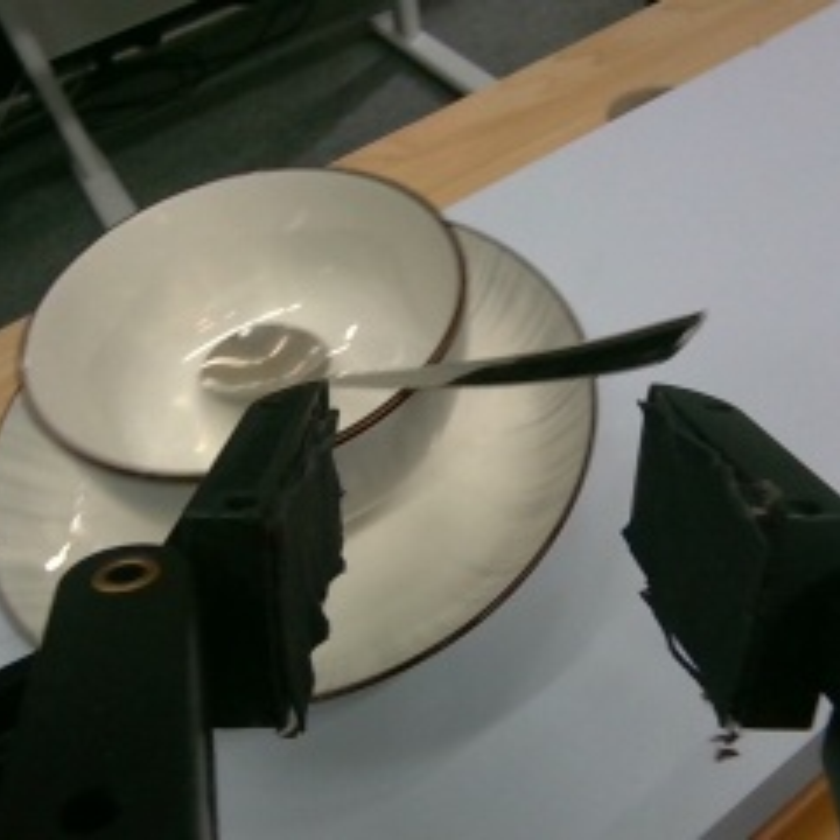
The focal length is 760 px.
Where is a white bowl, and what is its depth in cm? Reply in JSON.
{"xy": [309, 250], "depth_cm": 23.2}
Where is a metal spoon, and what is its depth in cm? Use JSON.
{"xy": [271, 358], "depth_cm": 23.1}
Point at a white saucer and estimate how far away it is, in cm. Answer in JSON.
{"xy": [449, 544], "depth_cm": 21.2}
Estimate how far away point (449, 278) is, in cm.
19.1
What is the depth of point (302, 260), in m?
0.23
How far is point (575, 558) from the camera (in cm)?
21.5
